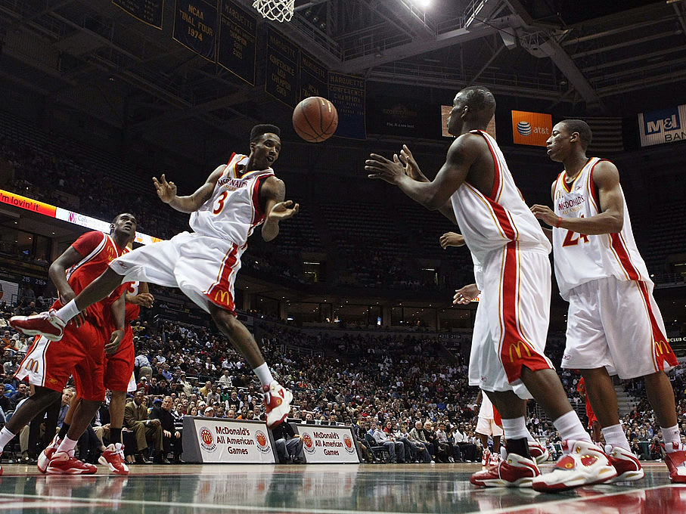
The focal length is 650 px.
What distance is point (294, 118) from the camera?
614cm

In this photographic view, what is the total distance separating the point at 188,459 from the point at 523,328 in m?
7.35

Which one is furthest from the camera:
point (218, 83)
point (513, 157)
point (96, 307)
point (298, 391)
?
point (513, 157)

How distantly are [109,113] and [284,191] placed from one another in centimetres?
2319

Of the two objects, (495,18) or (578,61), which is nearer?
(495,18)

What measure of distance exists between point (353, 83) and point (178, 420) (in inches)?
562

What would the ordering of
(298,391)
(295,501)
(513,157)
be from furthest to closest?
1. (513,157)
2. (298,391)
3. (295,501)

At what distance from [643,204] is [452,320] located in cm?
1072

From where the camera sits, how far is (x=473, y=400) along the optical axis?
2348 centimetres

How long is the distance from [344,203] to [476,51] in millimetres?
9225

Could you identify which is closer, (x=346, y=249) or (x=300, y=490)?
(x=300, y=490)

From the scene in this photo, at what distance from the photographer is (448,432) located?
16070 mm

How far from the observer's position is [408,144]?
2756 centimetres

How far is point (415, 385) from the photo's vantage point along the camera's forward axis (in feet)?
82.7

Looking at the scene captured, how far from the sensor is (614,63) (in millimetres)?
23436

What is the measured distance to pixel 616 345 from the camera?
354 centimetres

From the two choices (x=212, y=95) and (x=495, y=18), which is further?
(x=212, y=95)

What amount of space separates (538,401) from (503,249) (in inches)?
27.7

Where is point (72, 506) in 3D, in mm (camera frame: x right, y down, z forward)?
(-848, 780, 2020)

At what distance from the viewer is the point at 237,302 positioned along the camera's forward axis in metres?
28.7

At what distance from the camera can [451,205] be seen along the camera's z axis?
11.3ft

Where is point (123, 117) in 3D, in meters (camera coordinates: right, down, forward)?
(-8.60, -5.47, 25.35)

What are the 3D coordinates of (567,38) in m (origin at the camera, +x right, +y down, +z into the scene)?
(7.07, -6.90, 20.71)
